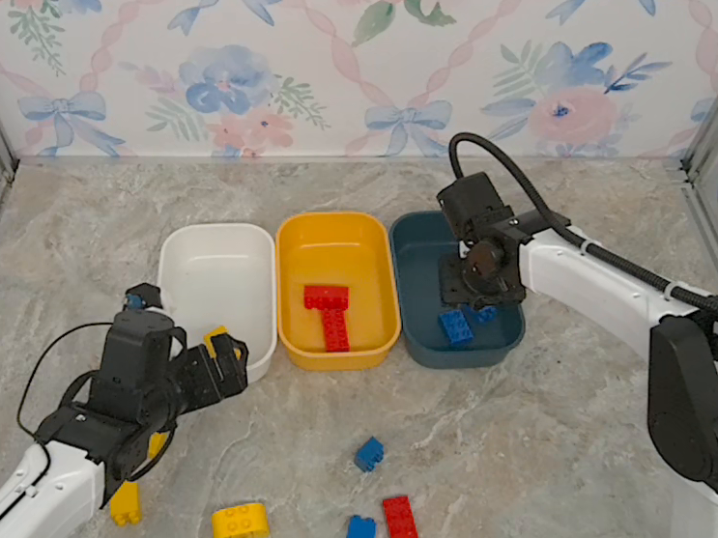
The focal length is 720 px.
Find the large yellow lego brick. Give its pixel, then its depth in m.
(244, 523), 0.821 m
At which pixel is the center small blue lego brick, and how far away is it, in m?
(372, 451), 0.890 m
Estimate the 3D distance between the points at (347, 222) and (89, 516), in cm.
59.4
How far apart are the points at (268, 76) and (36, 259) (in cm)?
45.6
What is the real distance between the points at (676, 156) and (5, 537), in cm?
120.0
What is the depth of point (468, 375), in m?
0.983
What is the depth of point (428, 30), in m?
1.072
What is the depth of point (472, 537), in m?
0.846
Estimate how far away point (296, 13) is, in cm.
105.2
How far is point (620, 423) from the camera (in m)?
0.934
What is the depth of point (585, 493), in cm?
88.4
